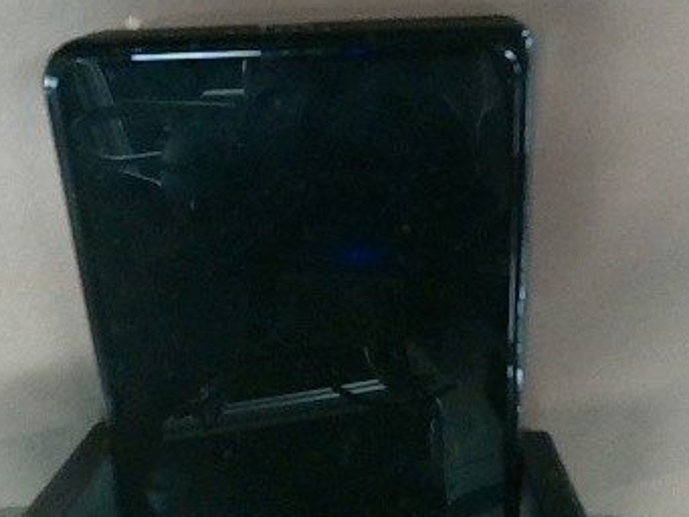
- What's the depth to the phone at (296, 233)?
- 11.7 cm
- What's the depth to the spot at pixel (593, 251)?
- 13.5 cm
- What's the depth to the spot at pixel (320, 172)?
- 11.3 cm
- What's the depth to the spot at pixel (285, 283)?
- 12.0 cm
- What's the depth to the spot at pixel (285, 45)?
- 10.6 cm
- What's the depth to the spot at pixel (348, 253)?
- 11.8 cm
